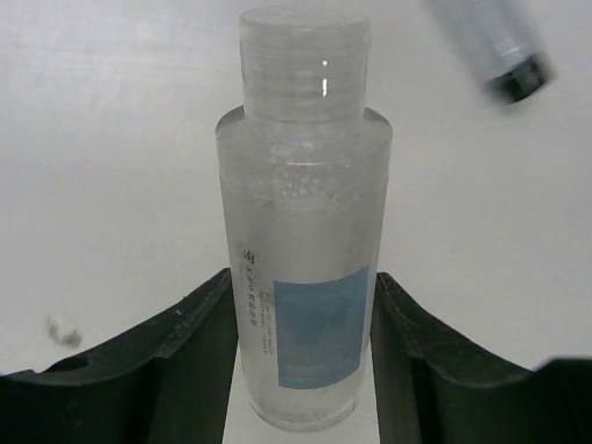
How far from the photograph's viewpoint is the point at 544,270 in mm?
303

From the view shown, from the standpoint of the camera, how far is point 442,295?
290 mm

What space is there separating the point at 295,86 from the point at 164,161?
0.18 m

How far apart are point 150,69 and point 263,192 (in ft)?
0.63

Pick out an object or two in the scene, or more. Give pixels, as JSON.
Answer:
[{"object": "clear bottle", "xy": [302, 175]}]

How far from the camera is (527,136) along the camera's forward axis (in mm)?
293

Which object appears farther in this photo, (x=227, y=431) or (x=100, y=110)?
(x=227, y=431)

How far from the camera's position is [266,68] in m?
0.09

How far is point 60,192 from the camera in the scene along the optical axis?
24.4cm

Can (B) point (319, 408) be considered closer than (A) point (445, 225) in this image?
Yes

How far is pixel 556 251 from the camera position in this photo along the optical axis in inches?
11.96

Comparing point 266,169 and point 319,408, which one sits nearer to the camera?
point 266,169

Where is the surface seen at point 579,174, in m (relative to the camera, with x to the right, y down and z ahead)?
(0.196, -0.033, 0.303)

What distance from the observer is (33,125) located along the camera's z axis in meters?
0.24

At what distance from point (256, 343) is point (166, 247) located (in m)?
0.16

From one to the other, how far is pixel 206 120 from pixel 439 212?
0.15m

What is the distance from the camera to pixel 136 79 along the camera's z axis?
247mm

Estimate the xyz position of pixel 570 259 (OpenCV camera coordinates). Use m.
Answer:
(0.192, 0.026, 0.307)
